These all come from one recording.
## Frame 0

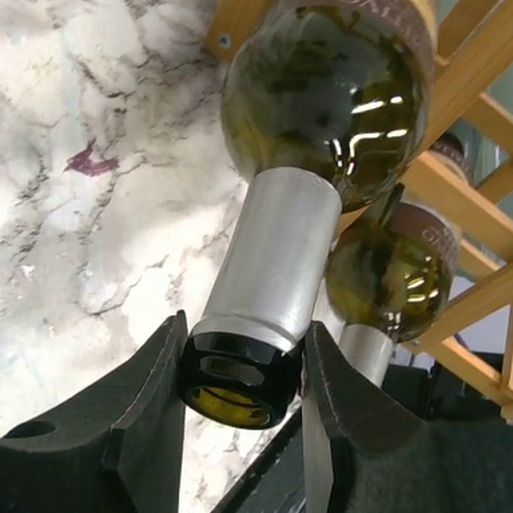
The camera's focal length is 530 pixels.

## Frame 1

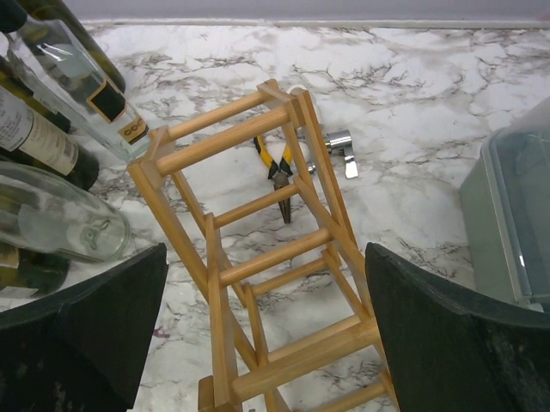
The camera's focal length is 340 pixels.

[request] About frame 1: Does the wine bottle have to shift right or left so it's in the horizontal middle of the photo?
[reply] right
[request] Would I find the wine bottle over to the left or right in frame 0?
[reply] right
